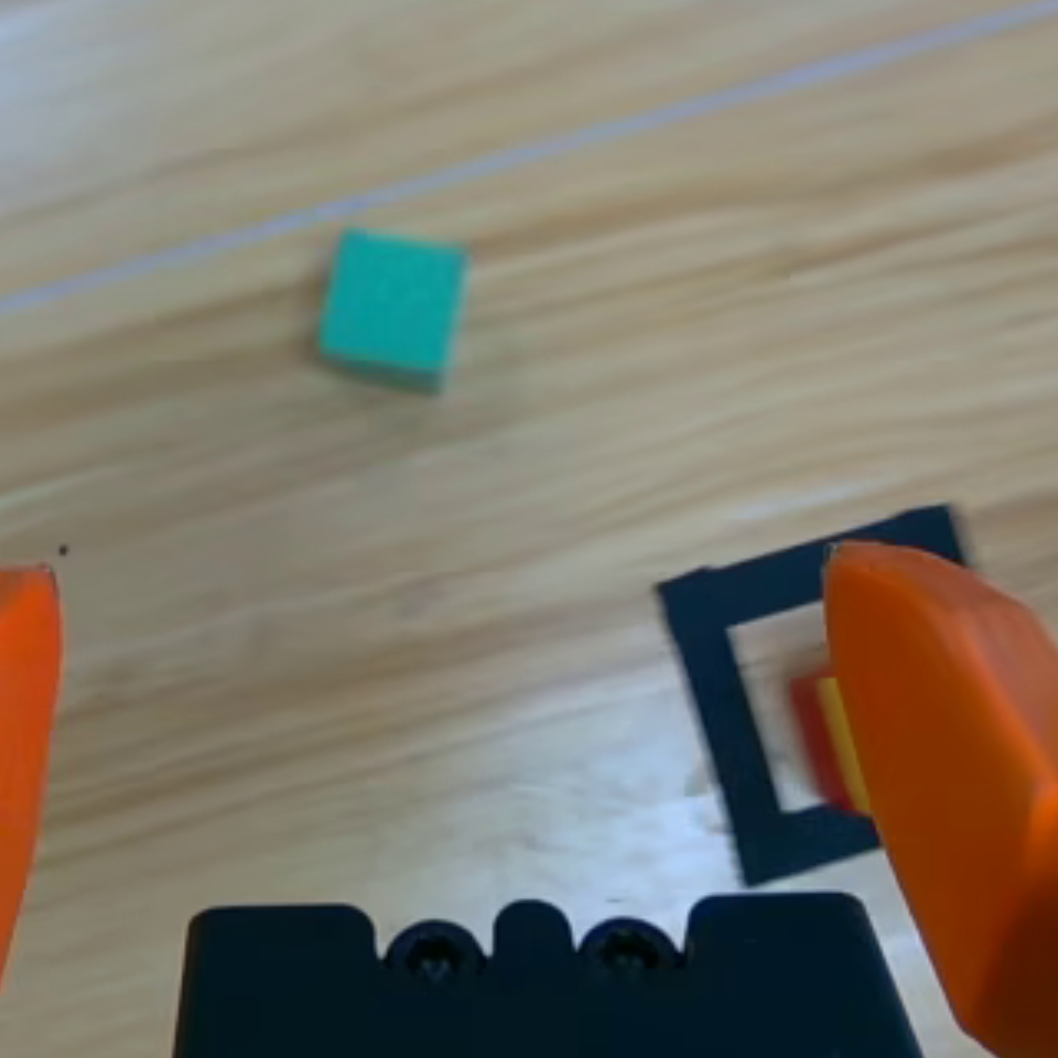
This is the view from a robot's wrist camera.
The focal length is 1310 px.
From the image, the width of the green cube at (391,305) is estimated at 4.0 centimeters.
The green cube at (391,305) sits 40.5 centimeters from the camera.
